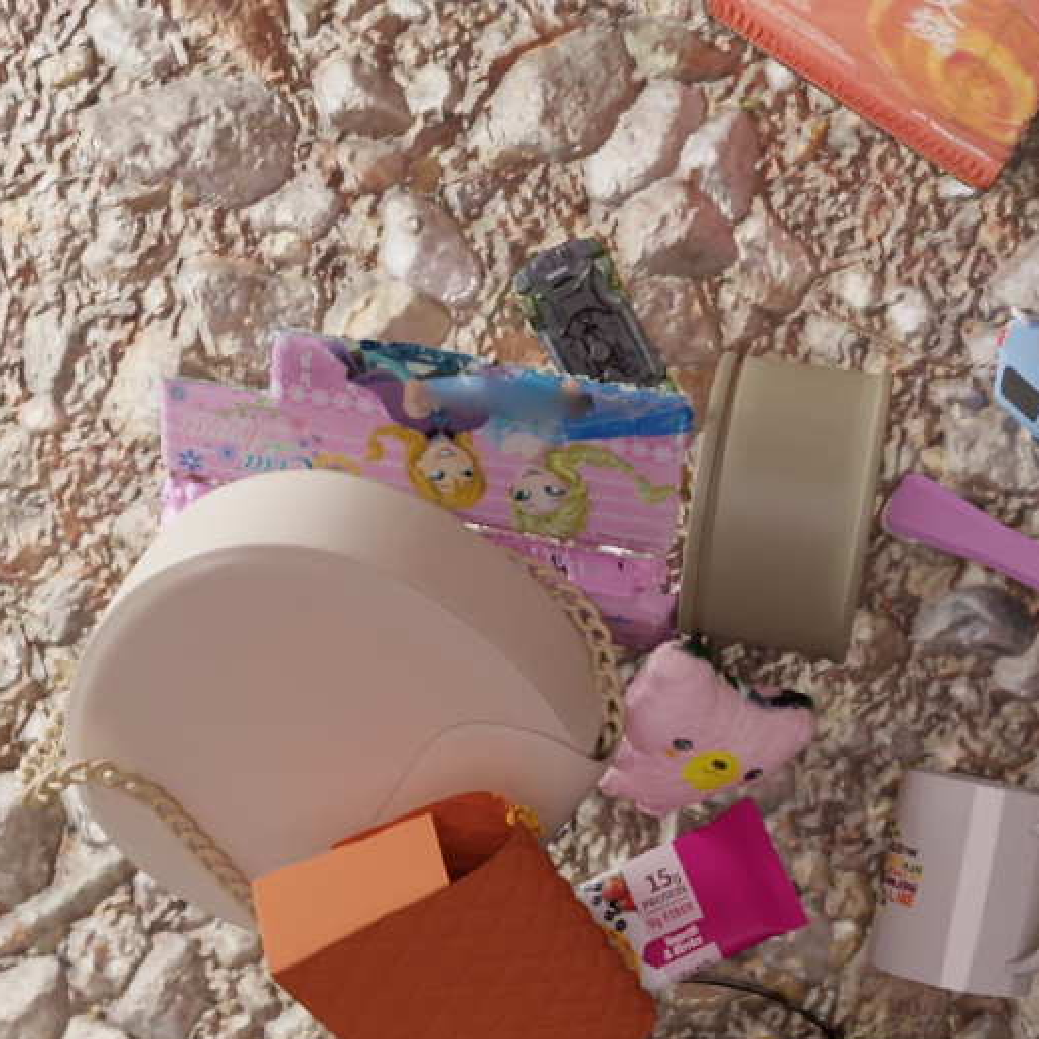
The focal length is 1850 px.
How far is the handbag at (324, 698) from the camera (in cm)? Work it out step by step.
Opposite edges: (115, 590), (556, 833)
Real span ≈ 21.2 cm
Span in the image = √((556 - 115)² + (833 - 590)²) = 504 px
Depth = focal length × real span / span in the image = 1850 × 21.2 / 504 = 77.8 cm
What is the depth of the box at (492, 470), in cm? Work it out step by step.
Opposite edges: (161, 433), (681, 525)
Real span ≈ 22.9 cm
Span in the image = √((681 - 161)² + (525 - 433)²) = 528 px
Depth = focal length × real span / span in the image = 1850 × 22.9 / 528 = 80.2 cm
